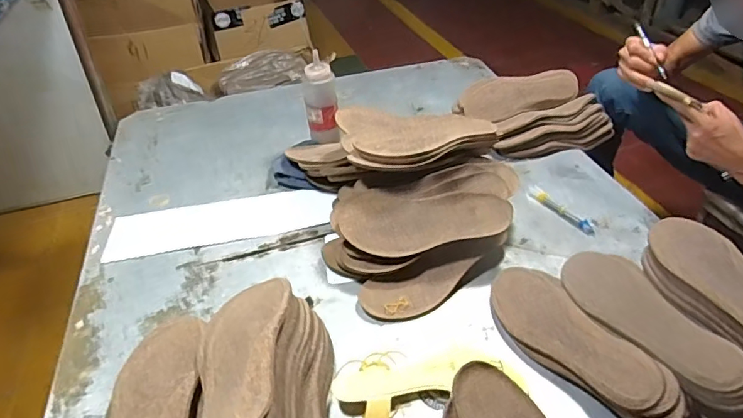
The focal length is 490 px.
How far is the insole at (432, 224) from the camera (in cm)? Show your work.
Endpoints: (331, 222), (510, 224)
True size ≈ 26.2 cm
Size in the image = √((510 - 331)² + (224 - 222)²) = 179 px
Depth = focal length × true size / size in the image = 490 × 26.2 / 179 = 71.7 cm
